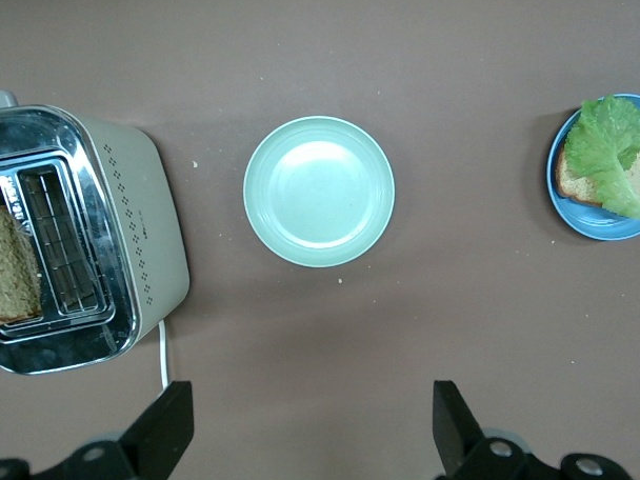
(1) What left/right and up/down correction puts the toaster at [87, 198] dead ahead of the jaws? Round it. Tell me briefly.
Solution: Just 0.22 m left and 0.08 m up.
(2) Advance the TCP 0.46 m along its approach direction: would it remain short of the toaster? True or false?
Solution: false
